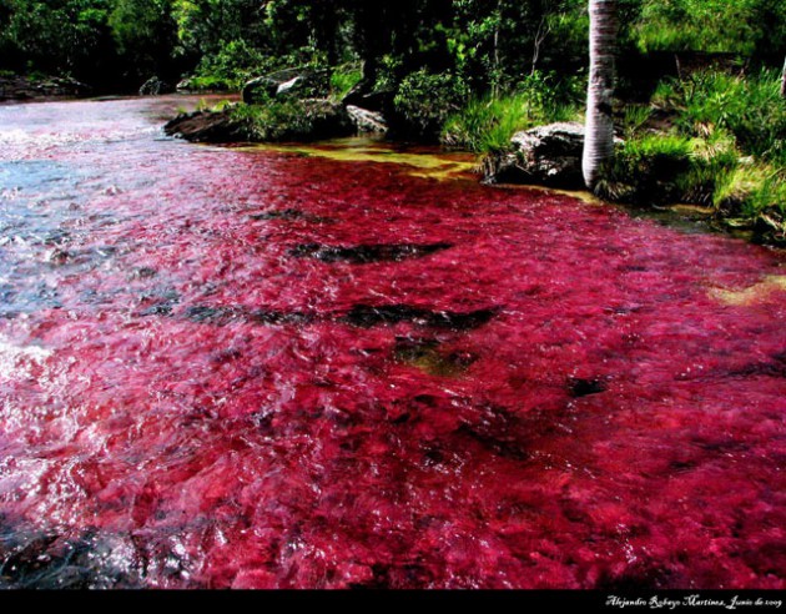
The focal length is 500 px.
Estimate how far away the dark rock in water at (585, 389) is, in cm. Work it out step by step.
Endpoints: (568, 387), (605, 387)
True span: about 19.7 cm
Apparent span = 605 - 568 = 37 px
Depth = focal length * true span / apparent span = 500 * 19.7 / 37 = 266.2 cm
